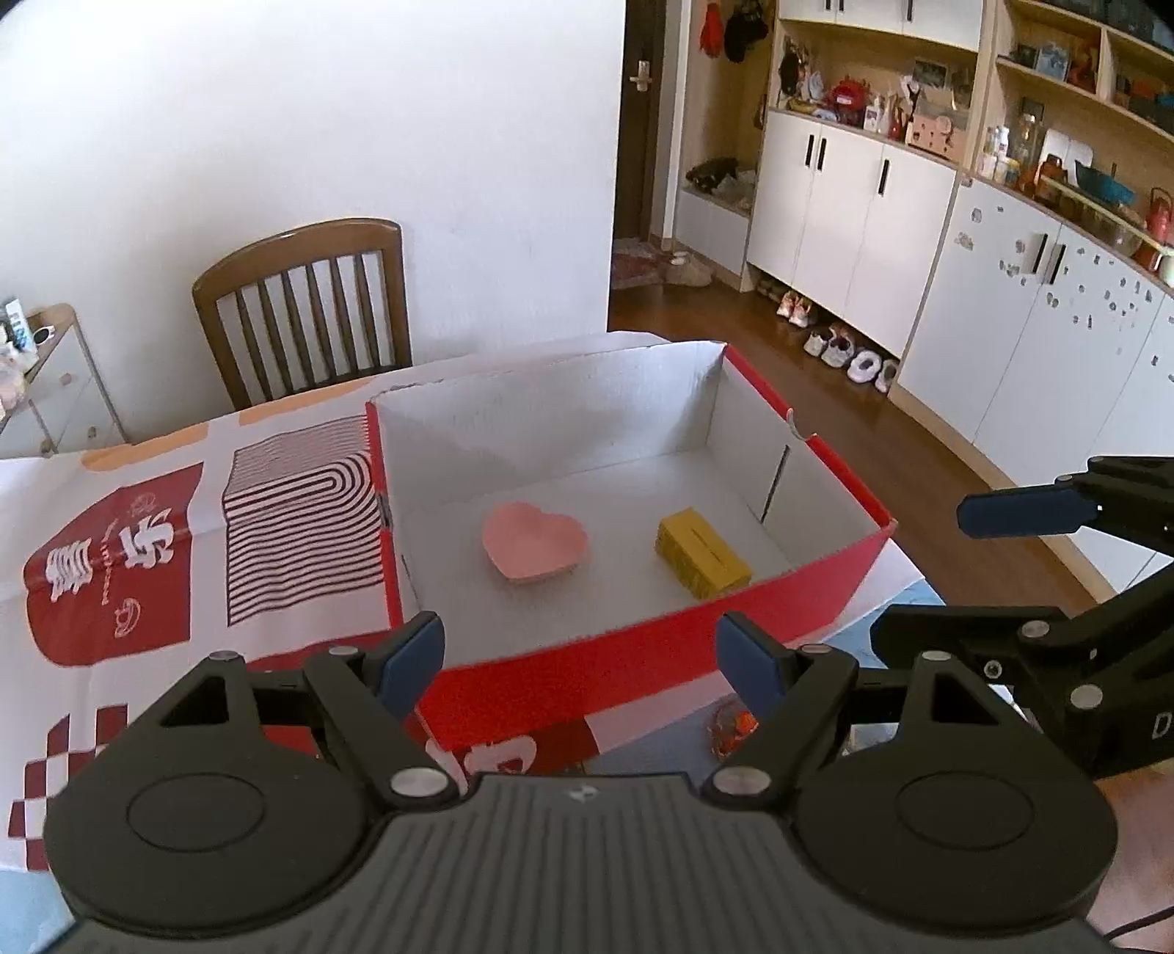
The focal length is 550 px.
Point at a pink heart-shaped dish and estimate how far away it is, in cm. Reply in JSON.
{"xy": [532, 544], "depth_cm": 37.2}
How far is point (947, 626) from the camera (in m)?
0.11
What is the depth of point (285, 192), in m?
0.86
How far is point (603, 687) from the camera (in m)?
0.28
